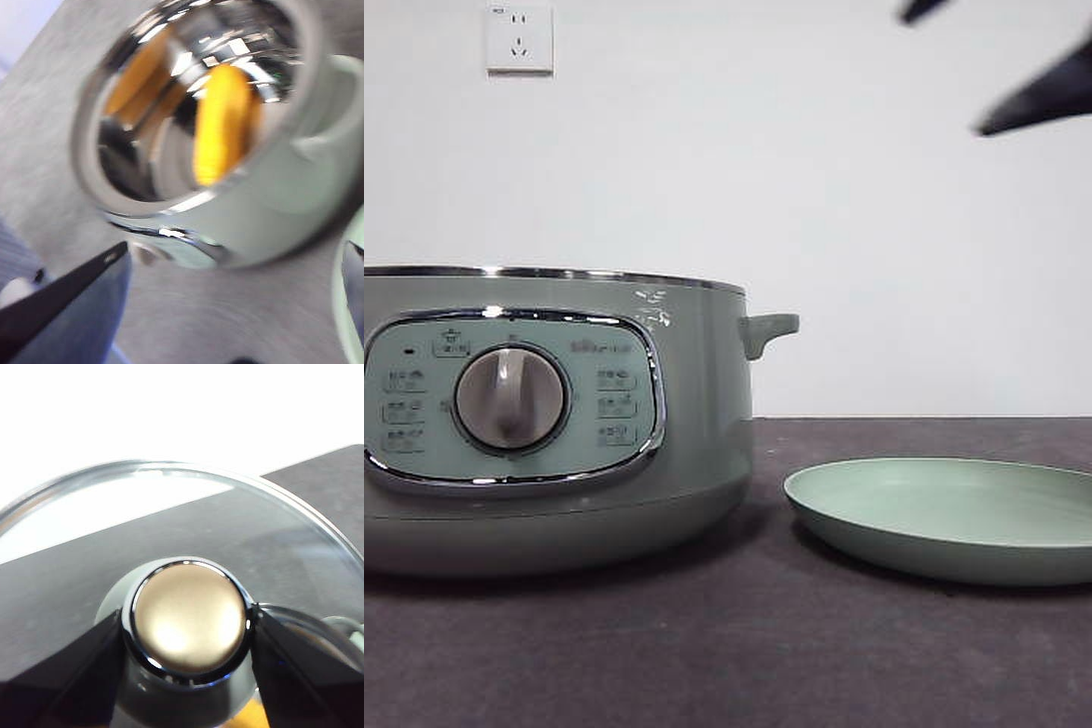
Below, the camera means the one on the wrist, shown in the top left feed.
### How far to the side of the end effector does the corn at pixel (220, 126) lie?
left: 1.5 centimeters

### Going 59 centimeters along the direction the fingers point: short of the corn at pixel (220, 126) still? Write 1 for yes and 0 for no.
0

